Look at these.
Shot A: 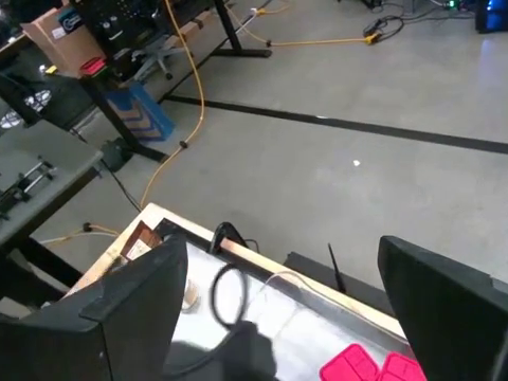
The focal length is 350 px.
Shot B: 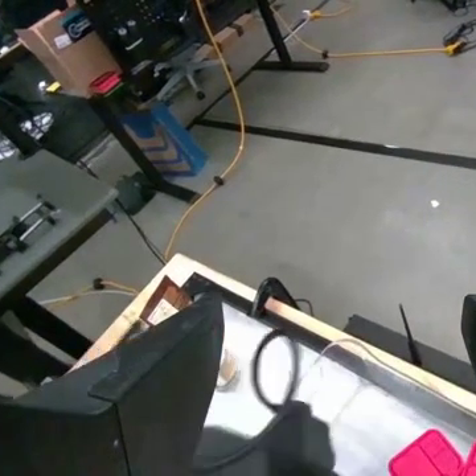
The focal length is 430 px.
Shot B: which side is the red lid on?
right

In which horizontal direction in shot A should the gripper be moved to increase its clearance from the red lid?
left

